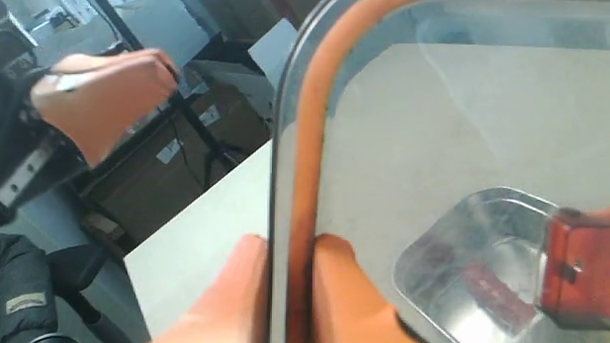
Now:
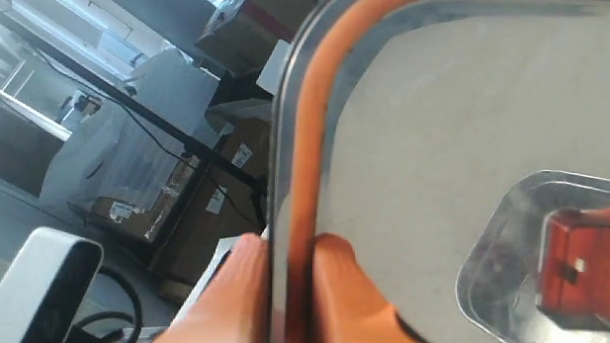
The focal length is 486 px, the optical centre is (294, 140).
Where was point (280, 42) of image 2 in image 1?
[282, 20]
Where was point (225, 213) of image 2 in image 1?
[174, 165]
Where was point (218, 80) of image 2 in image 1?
[209, 38]
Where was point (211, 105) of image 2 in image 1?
[194, 59]
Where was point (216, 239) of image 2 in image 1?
[156, 188]
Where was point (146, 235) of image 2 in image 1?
[89, 162]
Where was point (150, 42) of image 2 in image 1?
out of view
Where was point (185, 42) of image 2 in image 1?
out of view
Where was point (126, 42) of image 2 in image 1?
out of view
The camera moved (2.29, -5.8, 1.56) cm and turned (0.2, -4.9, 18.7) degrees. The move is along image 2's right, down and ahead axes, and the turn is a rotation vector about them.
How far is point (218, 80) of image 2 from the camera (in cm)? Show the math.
Match in image 1: (209, 38)
Lens distortion: small
Without the rotation = (209, 38) rotated by (-0.2, 4.9, -18.7) degrees = (223, 67)
Parallax in y = 67 - 80 = -13 px
Pixels from centre = 67 - 140 = -73 px
Depth = (focal length · move down - pixels from centre · move ahead) / parallax = (486 · (-5.8) - (-73) · 1.56) / (-13) = (-2818.8 - (-113.88)) / (-13) = -2704.92 / (-13) = 208.1 cm
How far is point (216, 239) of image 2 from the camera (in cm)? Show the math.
Match in image 1: (156, 188)
Lens distortion: small
Without the rotation = (156, 188) rotated by (-0.2, 4.9, -18.7) degrees = (222, 223)
Parallax in y = 223 - 239 = -16 px
Pixels from centre = 223 - 140 = 83 px
Depth = (focal length · move down - pixels from centre · move ahead) / parallax = (486 · (-5.8) - 83 · 1.56) / (-16) = (-2818.8 - 129.48) / (-16) = -2948.28 / (-16) = 184.3 cm
